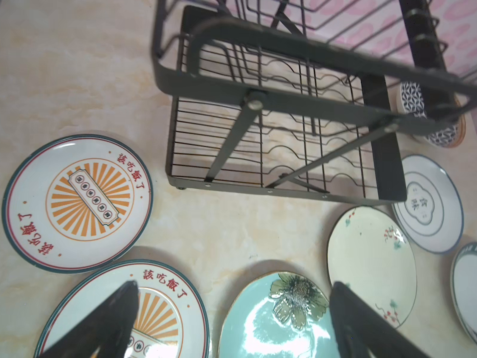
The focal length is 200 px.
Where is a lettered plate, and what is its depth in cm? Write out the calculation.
Pixel: (77, 200)
Endpoints: (52, 141), (102, 266)
Apparent size = sqrt((102 - 52)**2 + (266 - 141)**2) = 135 px
Real size ~ 17.9 cm
Distance = focal length * real size / apparent size = 200 * 17.9 / 135 = 26.5 cm
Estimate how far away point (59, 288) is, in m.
0.262
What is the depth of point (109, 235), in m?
0.283
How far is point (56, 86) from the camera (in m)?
0.316
